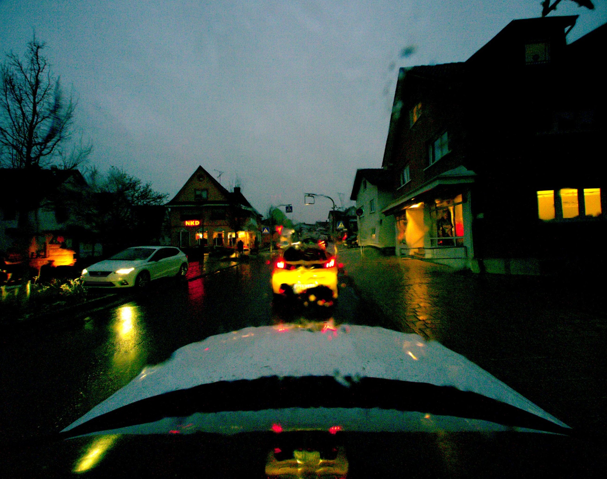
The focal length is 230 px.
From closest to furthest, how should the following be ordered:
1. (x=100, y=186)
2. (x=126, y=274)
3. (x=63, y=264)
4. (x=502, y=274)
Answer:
(x=126, y=274)
(x=502, y=274)
(x=63, y=264)
(x=100, y=186)

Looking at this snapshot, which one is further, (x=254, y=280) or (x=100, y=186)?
(x=100, y=186)

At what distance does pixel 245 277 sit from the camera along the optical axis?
9384mm

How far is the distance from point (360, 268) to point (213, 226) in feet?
96.4

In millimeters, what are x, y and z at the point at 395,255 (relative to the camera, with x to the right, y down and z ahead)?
(6432, 1228, 16579)

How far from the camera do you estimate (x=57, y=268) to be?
9.37 meters

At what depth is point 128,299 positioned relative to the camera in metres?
6.64

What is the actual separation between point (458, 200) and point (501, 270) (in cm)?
296

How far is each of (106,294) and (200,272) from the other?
5.34 m

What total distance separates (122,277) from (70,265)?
16.1 feet

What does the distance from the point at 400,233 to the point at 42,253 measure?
1964cm

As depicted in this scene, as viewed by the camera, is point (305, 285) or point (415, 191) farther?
point (415, 191)

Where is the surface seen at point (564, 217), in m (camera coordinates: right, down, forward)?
(9.32, -0.73, 8.25)

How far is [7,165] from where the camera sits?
15.5 feet

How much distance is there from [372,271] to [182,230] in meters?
32.1

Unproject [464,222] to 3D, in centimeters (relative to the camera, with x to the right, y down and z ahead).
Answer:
(598, -58, 869)

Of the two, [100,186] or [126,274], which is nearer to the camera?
[126,274]

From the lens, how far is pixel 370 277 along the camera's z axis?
27.9ft

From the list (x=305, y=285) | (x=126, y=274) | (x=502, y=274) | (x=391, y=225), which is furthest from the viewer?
(x=391, y=225)

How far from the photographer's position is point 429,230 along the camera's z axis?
11.4 meters

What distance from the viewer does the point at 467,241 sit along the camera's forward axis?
8535 millimetres

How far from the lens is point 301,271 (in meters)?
5.45

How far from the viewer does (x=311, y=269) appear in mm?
5444
